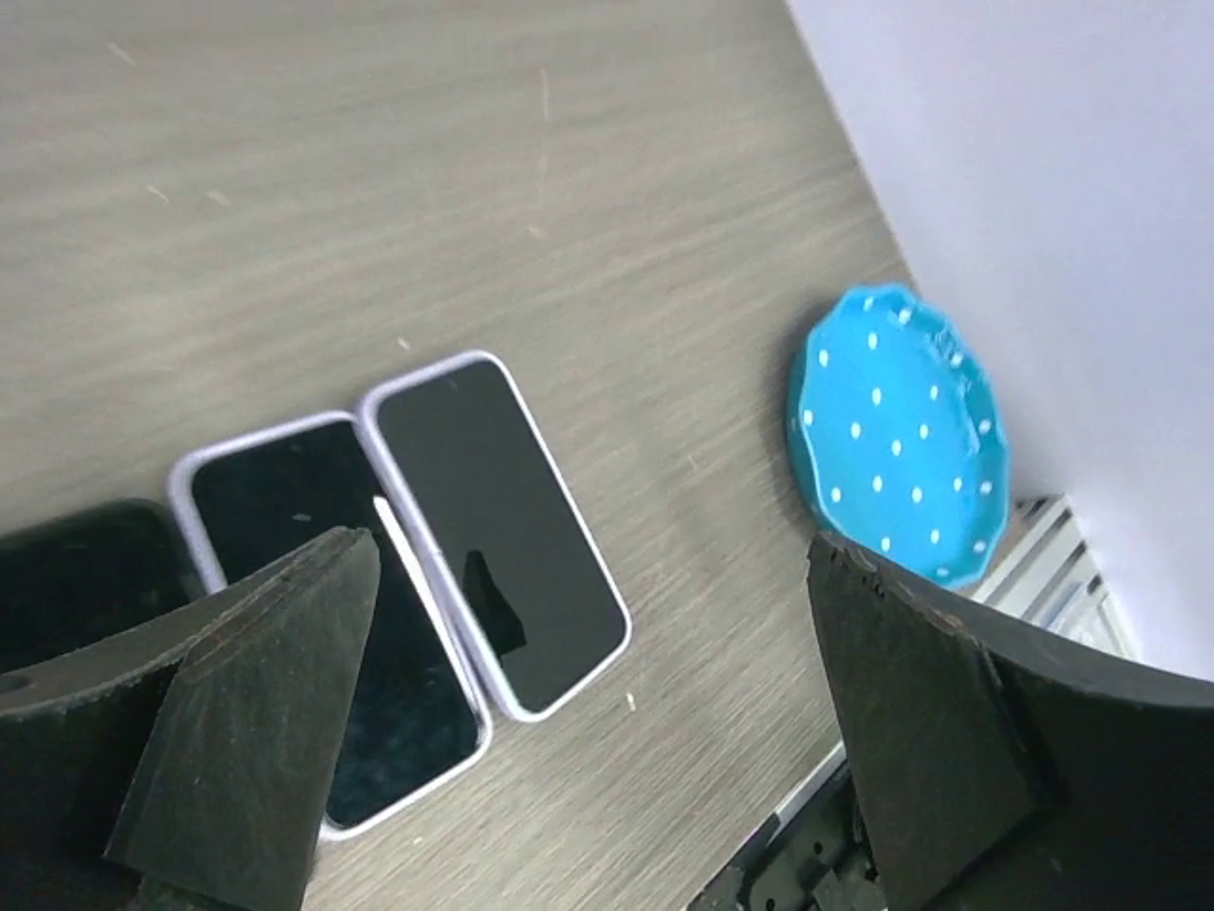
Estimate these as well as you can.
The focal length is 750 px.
Prompt: To centre the blue dotted plate at pixel (896, 431) in the next shot, should the wrist yaw left or right?
A. right
B. left
Response: A. right

Prompt: Should the camera pan left to bring the blue dotted plate at pixel (896, 431) to the centre of the shot?
A. no
B. yes
Response: A. no

